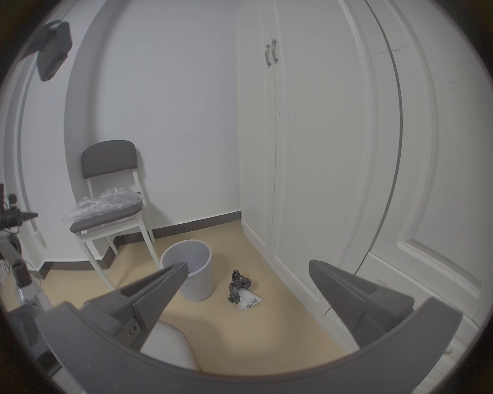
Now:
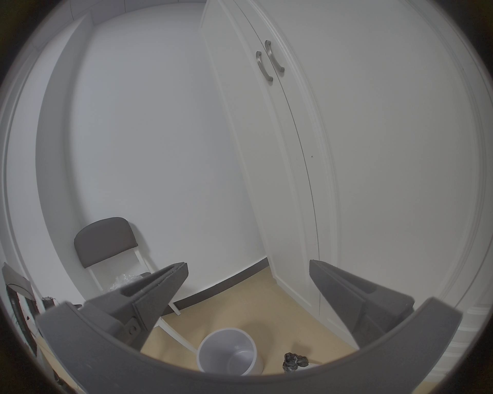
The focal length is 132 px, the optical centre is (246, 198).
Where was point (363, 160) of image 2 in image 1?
[303, 114]
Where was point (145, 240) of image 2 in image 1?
[144, 166]
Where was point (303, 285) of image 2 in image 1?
[261, 222]
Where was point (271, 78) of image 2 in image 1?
[270, 64]
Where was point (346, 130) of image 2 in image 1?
[297, 98]
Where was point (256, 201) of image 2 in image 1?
[242, 150]
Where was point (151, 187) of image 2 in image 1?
[162, 123]
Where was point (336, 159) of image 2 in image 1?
[290, 114]
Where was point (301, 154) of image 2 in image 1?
[274, 112]
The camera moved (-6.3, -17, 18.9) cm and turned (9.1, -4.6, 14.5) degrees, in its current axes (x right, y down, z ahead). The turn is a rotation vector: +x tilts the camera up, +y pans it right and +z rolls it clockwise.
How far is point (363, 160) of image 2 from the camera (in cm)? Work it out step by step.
Same point in image 1: (303, 114)
Lens distortion: too large to triangulate
Depth ≈ 17.5 cm
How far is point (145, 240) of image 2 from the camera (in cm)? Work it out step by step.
Same point in image 1: (144, 166)
Lens distortion: too large to triangulate
Depth ≈ 65.5 cm
